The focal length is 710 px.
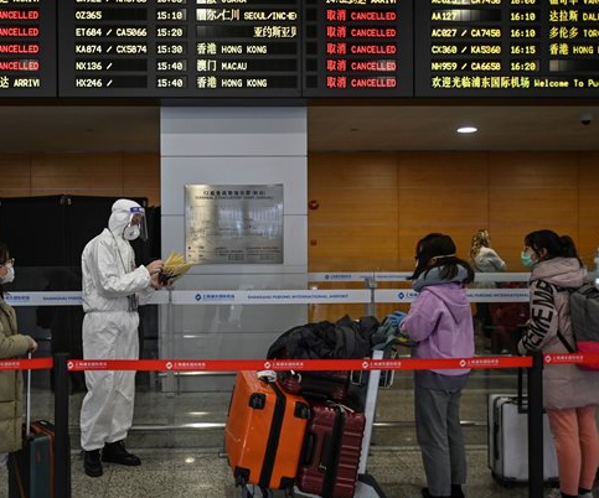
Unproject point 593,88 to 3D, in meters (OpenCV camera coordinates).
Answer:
(2.38, -1.30, 5.68)

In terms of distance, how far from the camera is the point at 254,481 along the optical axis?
10.7ft

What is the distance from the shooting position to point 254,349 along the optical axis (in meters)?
5.07

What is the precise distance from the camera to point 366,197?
1026 cm

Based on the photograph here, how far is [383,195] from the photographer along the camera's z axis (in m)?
10.2

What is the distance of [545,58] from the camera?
5652 mm

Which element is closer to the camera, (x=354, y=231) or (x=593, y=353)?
(x=593, y=353)

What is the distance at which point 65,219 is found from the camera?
666 centimetres

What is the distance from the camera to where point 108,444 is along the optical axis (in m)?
4.44

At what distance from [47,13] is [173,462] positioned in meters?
3.52

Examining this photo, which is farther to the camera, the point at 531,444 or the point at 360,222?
the point at 360,222

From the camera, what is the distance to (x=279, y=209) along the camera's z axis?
6155 millimetres

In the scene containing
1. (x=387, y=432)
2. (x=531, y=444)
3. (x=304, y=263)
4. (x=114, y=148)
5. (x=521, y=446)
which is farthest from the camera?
(x=114, y=148)

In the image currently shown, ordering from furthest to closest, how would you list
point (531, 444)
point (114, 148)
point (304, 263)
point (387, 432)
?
point (114, 148) > point (304, 263) > point (387, 432) > point (531, 444)

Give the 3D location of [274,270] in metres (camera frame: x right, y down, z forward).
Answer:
(-0.20, 0.17, 5.64)

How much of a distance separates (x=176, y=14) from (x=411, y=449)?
371 cm

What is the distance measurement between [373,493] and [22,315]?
3806 millimetres

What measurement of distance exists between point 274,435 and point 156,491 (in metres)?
1.11

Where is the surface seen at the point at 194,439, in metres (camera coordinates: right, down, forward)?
(-0.74, 1.33, 4.94)

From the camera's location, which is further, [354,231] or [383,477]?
[354,231]

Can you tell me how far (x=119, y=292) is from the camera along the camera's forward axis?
13.6 ft

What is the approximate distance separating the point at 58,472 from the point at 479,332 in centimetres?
353

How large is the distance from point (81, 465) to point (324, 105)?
3.56 m
